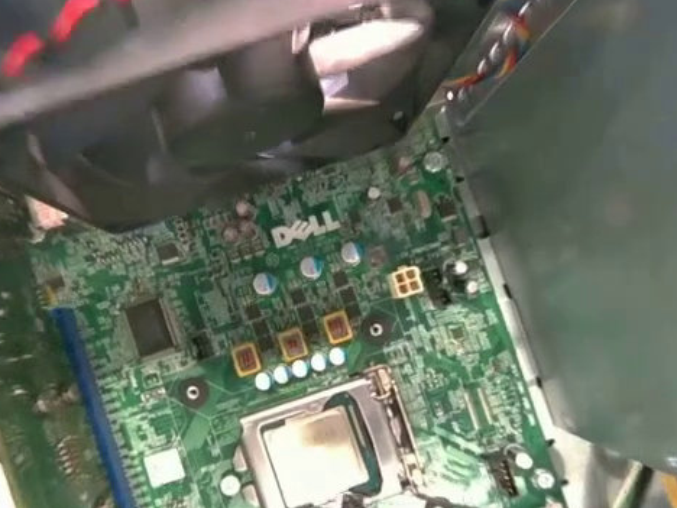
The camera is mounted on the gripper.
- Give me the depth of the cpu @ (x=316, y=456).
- 21.3 cm
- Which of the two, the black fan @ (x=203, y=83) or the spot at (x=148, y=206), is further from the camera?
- the spot at (x=148, y=206)
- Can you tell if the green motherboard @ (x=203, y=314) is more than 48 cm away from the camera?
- no
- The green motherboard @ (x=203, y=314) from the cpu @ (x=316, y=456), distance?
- 7.0 cm
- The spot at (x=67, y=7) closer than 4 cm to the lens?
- no
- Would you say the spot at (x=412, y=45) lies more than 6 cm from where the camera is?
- yes
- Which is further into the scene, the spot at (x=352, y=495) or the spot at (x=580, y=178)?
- the spot at (x=352, y=495)
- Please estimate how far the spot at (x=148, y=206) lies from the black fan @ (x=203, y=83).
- 6.0 cm
